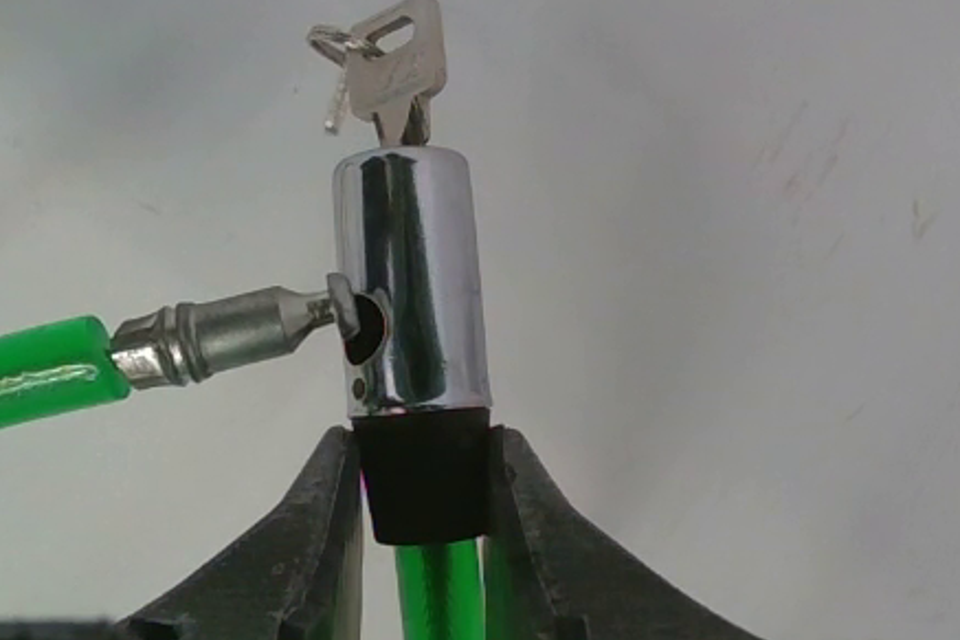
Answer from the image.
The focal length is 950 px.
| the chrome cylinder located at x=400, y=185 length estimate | 38 millimeters |
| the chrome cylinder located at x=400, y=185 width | 19 millimeters |
